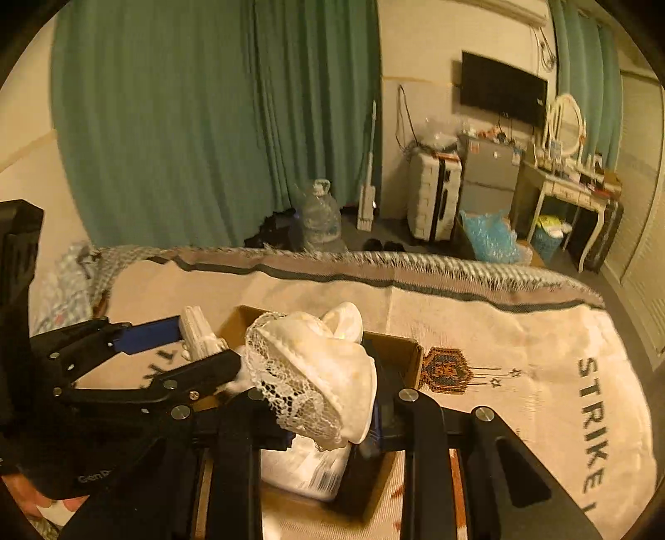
<question>Tell me how far into the scene the suitcase near (434, 195) sits, measured from the camera. Give it in cm.</question>
<answer>145 cm</answer>
<question>Can you tell how far the surface at (251, 99) is from the camera (cm)?</question>
<answer>149 cm</answer>
<question>Can you tell me whether the surface at (494, 217) or the bed blanket near (520, 357) is closer to the camera?</question>
<answer>the bed blanket near (520, 357)</answer>
<question>Which sits in front relative to the camera, the surface at (279, 77) or the surface at (450, 399)?</question>
<answer>the surface at (450, 399)</answer>
<question>From this vantage point, how far off is the surface at (415, 70) (cm)?</question>
<answer>128 cm</answer>
